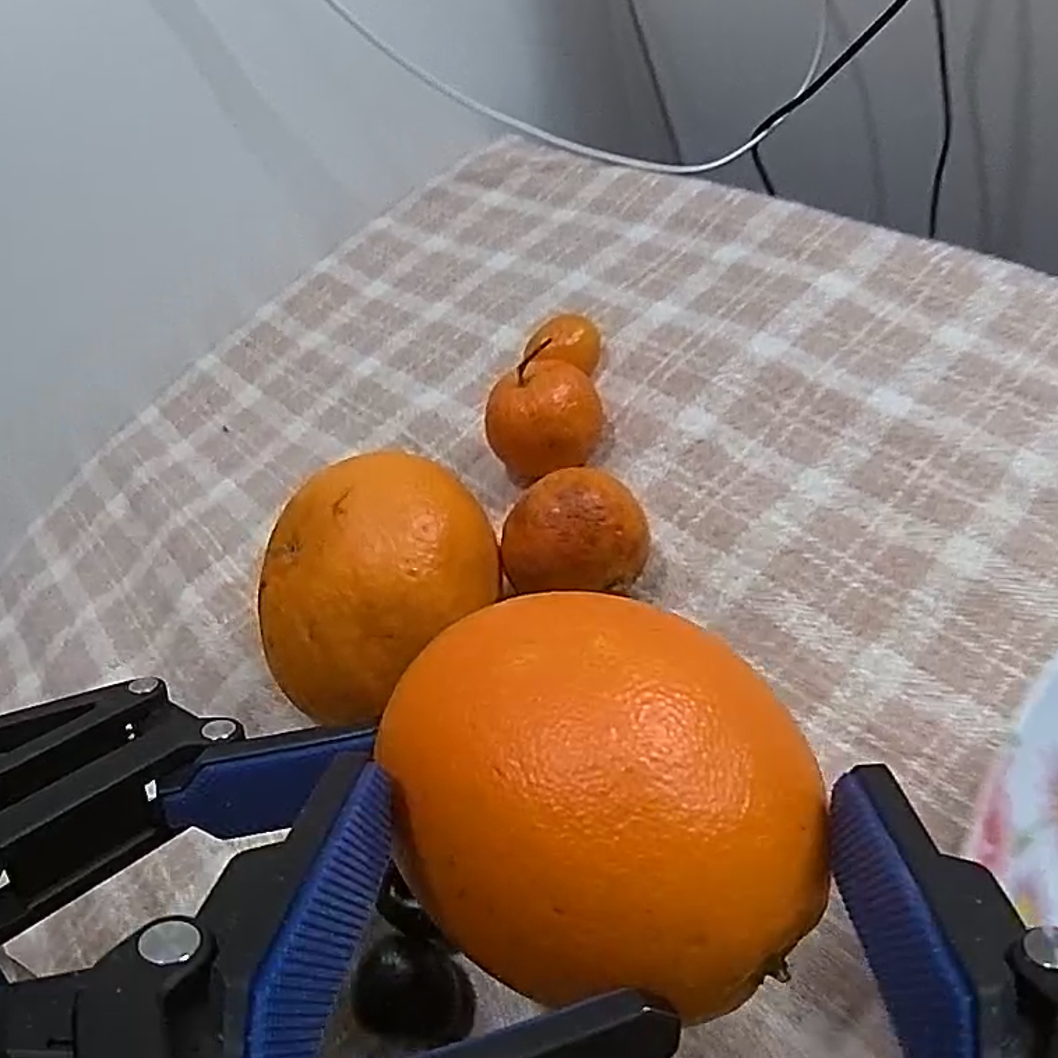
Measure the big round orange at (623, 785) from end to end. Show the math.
Physical size ≈ 5.7 cm
Endpoints: (462, 947), (746, 664)
Apparent size = √((746 - 462)² + (947 - 664)²) = 401 px
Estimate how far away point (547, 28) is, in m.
0.450
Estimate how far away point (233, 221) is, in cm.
38.0
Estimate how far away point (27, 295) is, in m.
0.320
